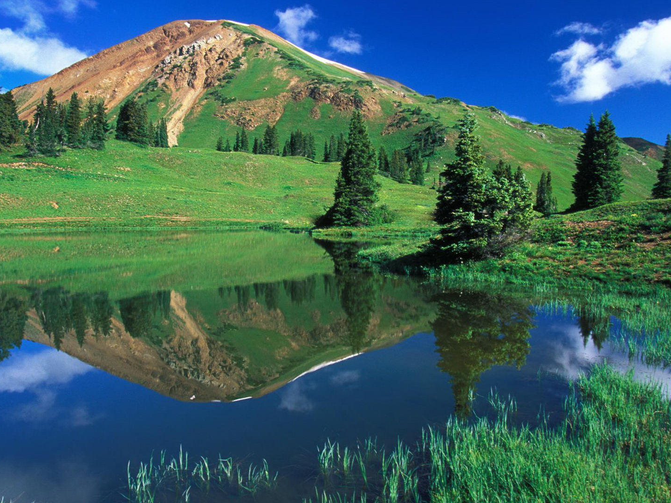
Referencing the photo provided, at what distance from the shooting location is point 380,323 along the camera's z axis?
1569 centimetres

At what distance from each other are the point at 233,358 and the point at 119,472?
5.32 m

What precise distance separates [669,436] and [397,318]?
981 cm

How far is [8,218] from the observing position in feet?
180

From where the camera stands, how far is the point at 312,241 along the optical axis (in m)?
49.8

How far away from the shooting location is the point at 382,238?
5079 cm

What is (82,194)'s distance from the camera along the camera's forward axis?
67.5 m

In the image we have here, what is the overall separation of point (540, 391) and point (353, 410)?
4227 mm

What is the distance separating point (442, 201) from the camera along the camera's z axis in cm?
2869

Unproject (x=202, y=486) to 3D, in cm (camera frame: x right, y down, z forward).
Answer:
(-196, 347, 603)

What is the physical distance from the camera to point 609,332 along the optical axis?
13870 mm

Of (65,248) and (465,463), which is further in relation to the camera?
(65,248)

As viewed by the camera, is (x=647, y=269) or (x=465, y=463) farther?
(x=647, y=269)

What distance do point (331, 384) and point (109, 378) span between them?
560cm

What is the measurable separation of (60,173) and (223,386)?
8208cm

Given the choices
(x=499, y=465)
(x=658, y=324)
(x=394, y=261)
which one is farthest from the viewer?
(x=394, y=261)

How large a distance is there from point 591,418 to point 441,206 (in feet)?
72.3

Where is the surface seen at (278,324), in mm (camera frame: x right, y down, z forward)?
(-2144, 2728, 15396)

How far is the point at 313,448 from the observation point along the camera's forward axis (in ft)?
23.5

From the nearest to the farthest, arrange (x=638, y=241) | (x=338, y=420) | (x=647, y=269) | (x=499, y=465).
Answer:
(x=499, y=465), (x=338, y=420), (x=647, y=269), (x=638, y=241)

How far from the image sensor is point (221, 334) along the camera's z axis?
45.6 ft

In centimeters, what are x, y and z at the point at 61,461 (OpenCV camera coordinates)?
(-458, 351, 669)

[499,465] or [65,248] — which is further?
[65,248]
